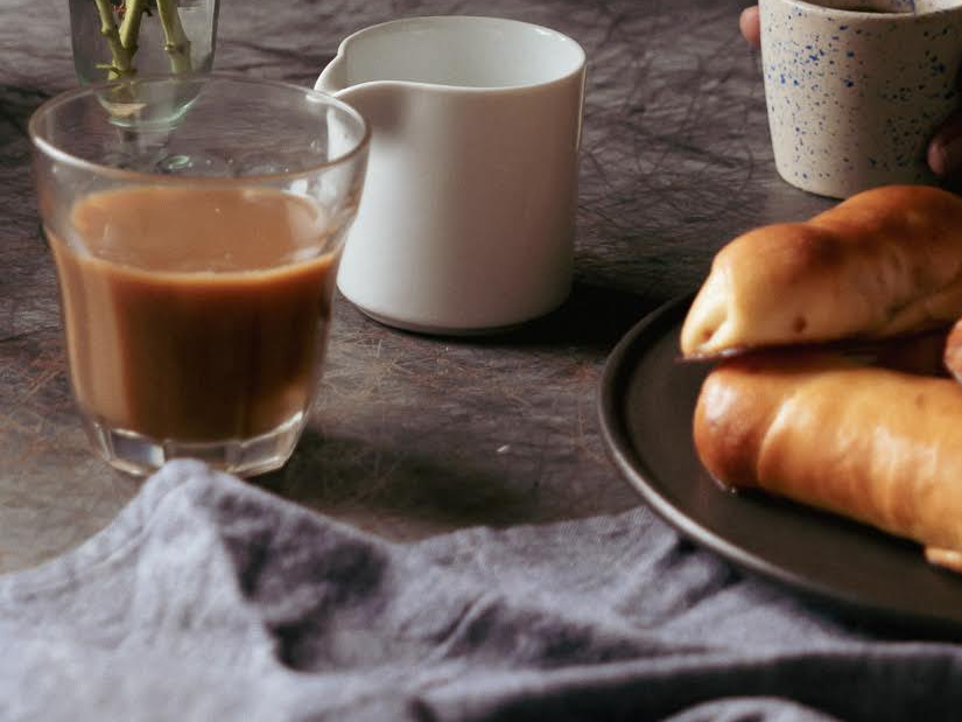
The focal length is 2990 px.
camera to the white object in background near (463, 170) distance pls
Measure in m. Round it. Around 0.86 meters.
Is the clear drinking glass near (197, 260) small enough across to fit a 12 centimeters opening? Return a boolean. True
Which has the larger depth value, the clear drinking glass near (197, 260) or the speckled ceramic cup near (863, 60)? The speckled ceramic cup is farther.
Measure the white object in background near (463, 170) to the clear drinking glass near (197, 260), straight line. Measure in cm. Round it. Around 11 centimeters.
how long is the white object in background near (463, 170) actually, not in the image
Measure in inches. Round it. 4 inches or so.
